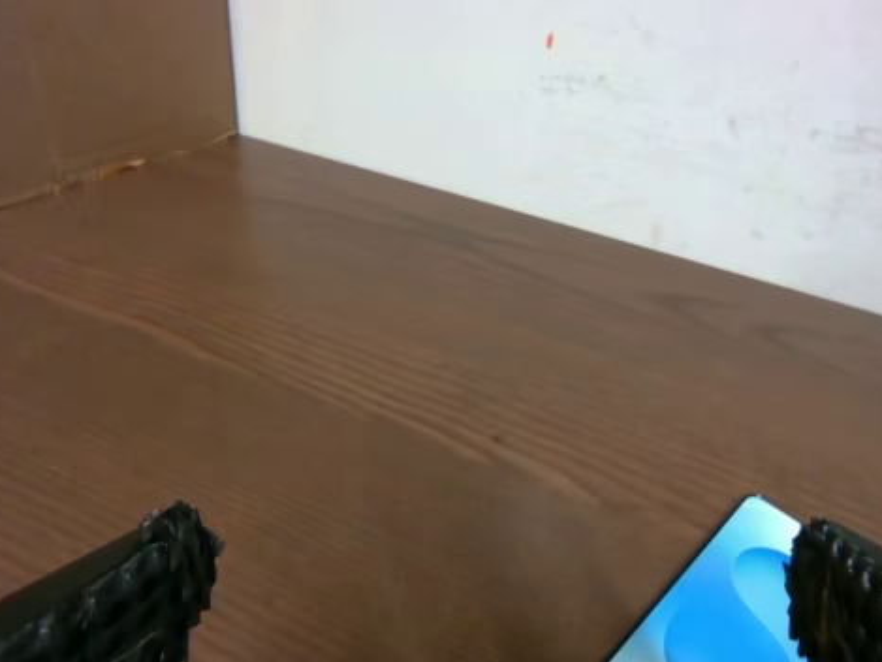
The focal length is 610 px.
How far does the TCP still need to travel forward to reach the level of the phone (metres)? Use a full sentence.
Answer: The remaining forward travel before the fingers are even with the phone is 0.11 m.
How far should you strafe to line up with the phone (metres)? Use a full sentence.
Answer: Centering the tool tip on the phone calls for a sideways translation of 0.09 m right.
image from the wrist: is it up or down to get on the phone
Use a full sentence.
Answer: Per the wrist feed, pointing the jaws at the phone needs a move down.
